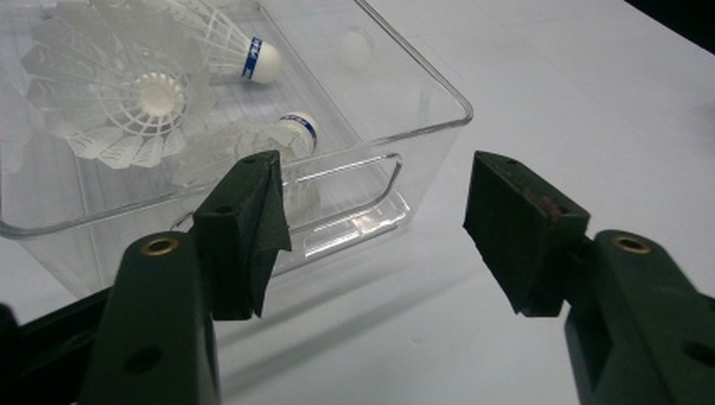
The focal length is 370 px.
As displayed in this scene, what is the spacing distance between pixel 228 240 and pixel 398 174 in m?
0.087

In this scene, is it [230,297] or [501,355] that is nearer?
[230,297]

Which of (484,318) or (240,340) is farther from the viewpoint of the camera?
(484,318)

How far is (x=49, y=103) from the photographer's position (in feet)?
0.455

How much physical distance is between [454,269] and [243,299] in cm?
13.6

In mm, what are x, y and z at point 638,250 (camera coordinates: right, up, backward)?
(55, -9, -72)

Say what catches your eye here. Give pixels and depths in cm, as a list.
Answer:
- corks [253,46]: 22.8 cm

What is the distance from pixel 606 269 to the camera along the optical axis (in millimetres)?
69

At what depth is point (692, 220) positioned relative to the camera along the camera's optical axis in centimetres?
25.9

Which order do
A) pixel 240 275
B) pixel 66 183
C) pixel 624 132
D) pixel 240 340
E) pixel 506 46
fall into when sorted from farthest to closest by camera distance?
pixel 506 46, pixel 624 132, pixel 66 183, pixel 240 340, pixel 240 275

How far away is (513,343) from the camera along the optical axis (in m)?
0.175

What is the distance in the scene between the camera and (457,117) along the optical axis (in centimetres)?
15.4

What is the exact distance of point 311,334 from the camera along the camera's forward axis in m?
0.158

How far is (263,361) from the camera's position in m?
0.147

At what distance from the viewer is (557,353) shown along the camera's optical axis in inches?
6.92

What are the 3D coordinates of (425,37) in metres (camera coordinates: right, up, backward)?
(0.064, 0.156, -0.345)

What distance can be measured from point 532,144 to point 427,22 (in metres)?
0.175
